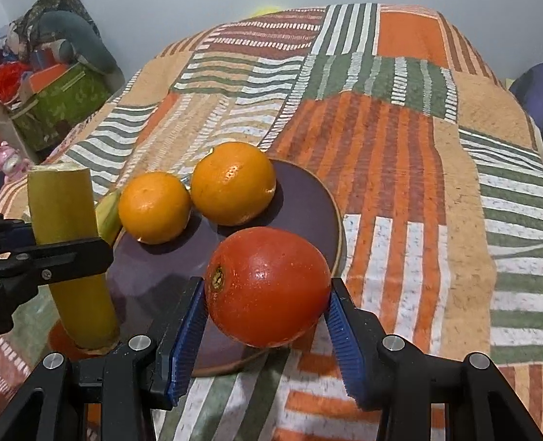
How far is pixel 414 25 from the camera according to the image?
0.401 metres

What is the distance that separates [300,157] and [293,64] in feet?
0.659

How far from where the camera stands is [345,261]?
7.61 inches

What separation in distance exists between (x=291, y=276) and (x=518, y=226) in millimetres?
208

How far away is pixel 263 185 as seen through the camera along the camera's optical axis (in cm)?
21.7

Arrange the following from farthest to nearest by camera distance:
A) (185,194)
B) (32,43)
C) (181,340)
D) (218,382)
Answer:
(32,43)
(185,194)
(218,382)
(181,340)

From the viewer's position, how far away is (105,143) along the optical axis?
396 millimetres

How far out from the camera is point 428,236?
192mm

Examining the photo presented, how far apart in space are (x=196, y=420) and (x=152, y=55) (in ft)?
5.188

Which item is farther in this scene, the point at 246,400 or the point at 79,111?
the point at 79,111

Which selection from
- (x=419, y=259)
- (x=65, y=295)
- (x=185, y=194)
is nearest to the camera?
(x=65, y=295)

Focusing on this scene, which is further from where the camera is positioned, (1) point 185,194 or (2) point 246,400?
(1) point 185,194

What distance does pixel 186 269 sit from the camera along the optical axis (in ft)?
0.740

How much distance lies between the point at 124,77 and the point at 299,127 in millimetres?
1544

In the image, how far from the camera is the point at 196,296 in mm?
102

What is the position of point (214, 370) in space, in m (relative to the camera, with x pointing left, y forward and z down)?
(0.032, 0.152, 0.084)

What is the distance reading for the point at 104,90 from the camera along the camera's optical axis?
1371 millimetres

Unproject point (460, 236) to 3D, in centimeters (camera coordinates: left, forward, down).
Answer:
(-13.5, 18.5, 1.2)

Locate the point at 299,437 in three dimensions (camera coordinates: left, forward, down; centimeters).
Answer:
(-1.6, 12.8, 11.5)

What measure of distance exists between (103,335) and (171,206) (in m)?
0.115

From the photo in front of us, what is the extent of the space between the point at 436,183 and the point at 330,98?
0.535 feet

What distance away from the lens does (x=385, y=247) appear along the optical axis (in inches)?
7.71

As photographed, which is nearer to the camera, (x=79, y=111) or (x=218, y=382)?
(x=218, y=382)
